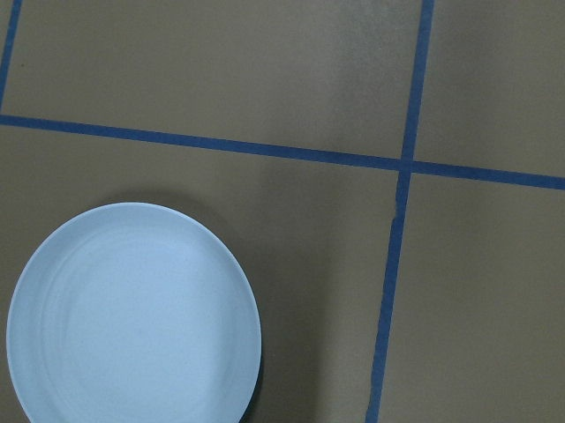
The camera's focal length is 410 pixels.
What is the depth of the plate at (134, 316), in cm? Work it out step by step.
True span ≈ 22.5 cm
Opposite edges: (9, 312), (257, 312)
Apparent span = 257 − 9 = 248 px
Depth = focal length × true span ÷ apparent span = 410 × 22.5 ÷ 248 = 37.2 cm
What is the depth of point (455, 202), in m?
0.34
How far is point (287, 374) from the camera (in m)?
0.35
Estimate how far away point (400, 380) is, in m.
0.34
